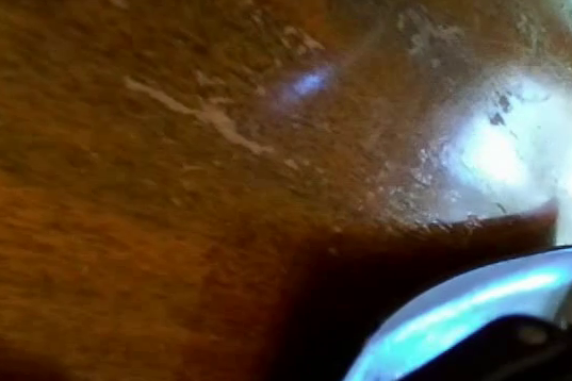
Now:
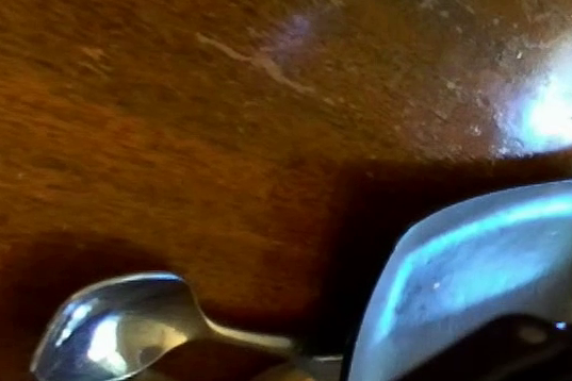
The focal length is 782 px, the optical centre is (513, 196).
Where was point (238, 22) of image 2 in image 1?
[183, 65]
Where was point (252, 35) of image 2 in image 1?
[202, 82]
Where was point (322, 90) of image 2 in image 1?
[284, 151]
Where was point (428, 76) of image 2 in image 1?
[410, 134]
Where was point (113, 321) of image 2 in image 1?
out of view
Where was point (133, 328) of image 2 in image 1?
out of view
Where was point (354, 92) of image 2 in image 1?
[323, 152]
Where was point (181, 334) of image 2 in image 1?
out of view
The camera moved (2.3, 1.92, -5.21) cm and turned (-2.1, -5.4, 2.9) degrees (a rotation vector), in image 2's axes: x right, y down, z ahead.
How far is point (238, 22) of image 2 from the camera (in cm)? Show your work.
In image 1: (183, 65)
Lens distortion: small
Without the rotation = (183, 65) rotated by (2.1, 5.4, -2.9) degrees = (258, 55)
Shift in y = 55 - 22 = 33 px
Pixels from centre = 55 - 196 = -141 px
Depth = (focal length * move down - pixels from centre * move ahead) / shift = (782 * 1.92 - (-141) * (-5.21)) / 33 = (1501.44 - 734.61) / 33 = 766.83 / 33 = 23.2 cm
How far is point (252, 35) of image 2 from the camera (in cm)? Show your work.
In image 1: (202, 82)
Lens distortion: small
Without the rotation = (202, 82) rotated by (2.1, 5.4, -2.9) degrees = (277, 70)
Shift in y = 70 - 35 = 35 px
Pixels from centre = 70 - 196 = -126 px
Depth = (focal length * move down - pixels from centre * move ahead) / shift = (782 * 1.92 - (-126) * (-5.21)) / 35 = (1501.44 - 656.46) / 35 = 844.98 / 35 = 24.1 cm
